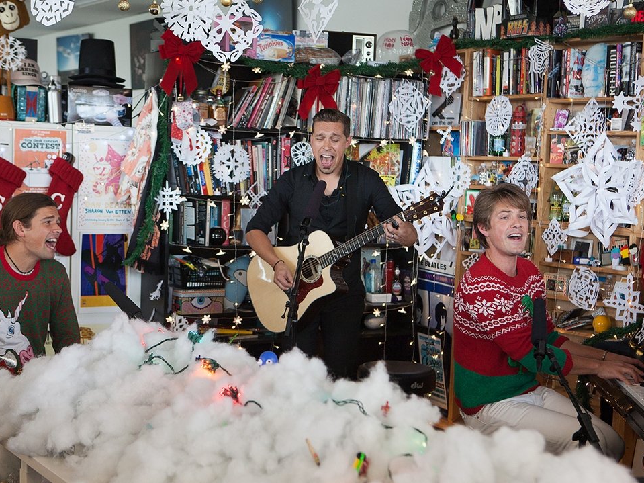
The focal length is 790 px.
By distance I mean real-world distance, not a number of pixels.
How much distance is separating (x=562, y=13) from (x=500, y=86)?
19.6 inches

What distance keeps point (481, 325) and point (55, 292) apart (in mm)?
1543

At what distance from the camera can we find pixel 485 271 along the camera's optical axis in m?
2.56

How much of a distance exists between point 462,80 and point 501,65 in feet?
0.74

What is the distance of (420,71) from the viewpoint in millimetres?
4677

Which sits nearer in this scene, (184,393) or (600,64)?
(184,393)

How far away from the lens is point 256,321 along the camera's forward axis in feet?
14.5

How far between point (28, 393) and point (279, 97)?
2.93 metres

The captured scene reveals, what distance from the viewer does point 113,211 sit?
4.30m

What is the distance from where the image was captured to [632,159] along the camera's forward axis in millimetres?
3973

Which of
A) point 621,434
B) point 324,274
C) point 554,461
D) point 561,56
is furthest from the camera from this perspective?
point 561,56

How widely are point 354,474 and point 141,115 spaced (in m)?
3.25

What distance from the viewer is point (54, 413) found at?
1703 mm

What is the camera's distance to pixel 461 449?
1301 mm

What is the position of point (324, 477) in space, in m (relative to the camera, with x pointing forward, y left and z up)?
(1.32, 0.00, -0.39)

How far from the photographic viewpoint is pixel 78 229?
421cm

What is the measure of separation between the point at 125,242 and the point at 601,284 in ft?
8.30

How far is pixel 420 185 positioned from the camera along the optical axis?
466cm

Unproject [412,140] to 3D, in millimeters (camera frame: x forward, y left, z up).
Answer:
(4695, -533, 593)

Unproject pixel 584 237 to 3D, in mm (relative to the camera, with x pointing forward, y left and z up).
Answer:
(4195, -1368, 21)

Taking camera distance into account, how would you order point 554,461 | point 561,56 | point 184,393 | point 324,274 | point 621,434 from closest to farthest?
point 554,461, point 184,393, point 621,434, point 324,274, point 561,56

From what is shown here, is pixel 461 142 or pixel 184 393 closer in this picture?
pixel 184 393

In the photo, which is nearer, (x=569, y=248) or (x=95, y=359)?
(x=95, y=359)
